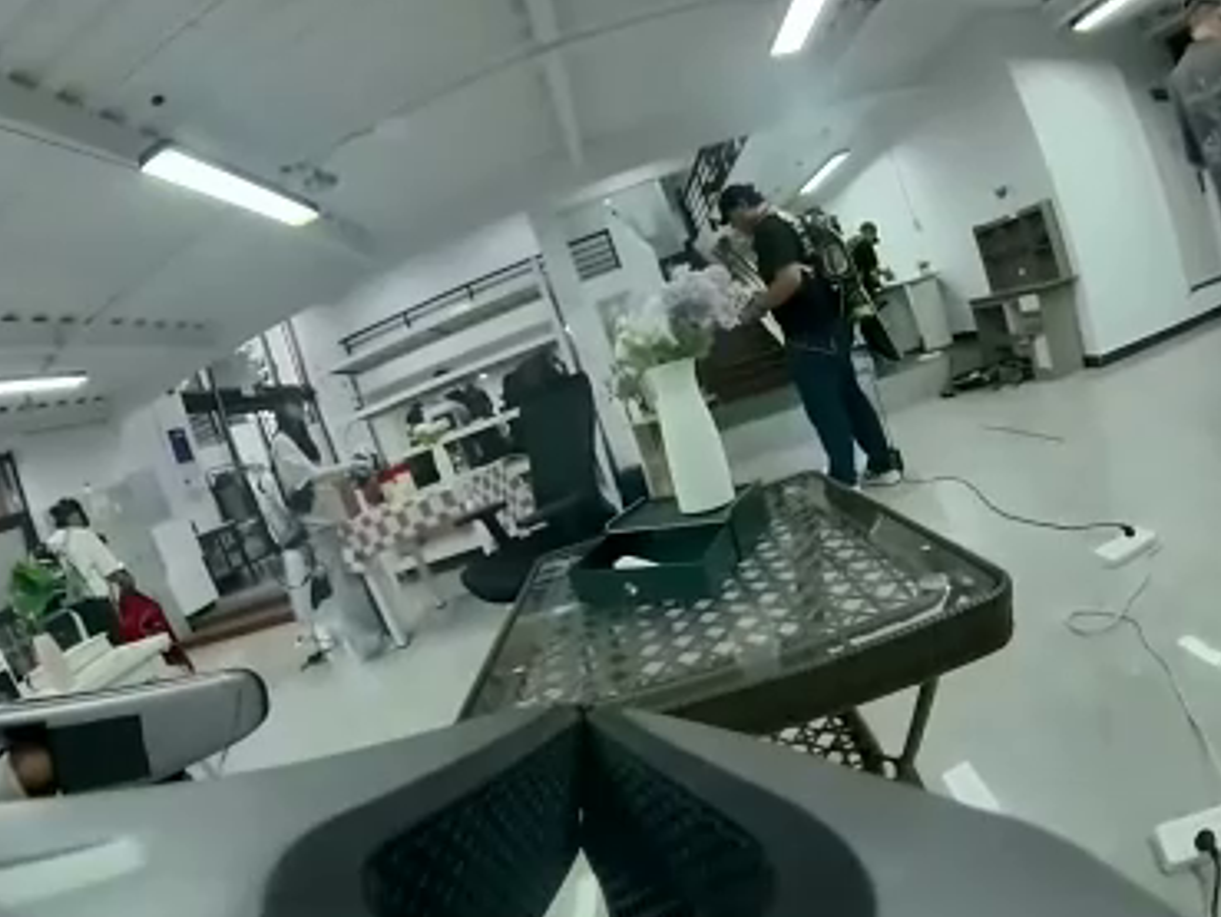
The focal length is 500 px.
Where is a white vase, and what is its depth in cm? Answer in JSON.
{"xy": [696, 451], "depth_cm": 74.6}
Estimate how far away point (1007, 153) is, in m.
2.694
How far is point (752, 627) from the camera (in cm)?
54.1
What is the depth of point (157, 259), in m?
2.615
